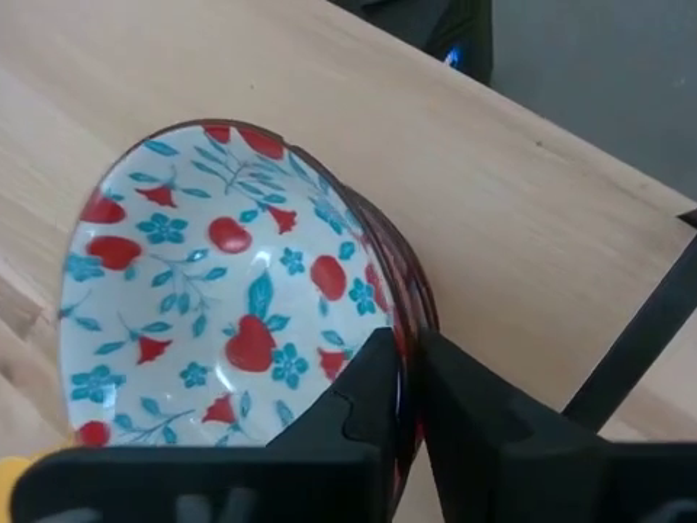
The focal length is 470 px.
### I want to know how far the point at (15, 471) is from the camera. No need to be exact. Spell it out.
Forty centimetres.

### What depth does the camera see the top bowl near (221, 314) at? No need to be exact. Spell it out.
Seventeen centimetres.

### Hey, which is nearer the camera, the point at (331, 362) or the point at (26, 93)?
The point at (331, 362).

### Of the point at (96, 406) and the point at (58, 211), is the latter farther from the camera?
Yep.

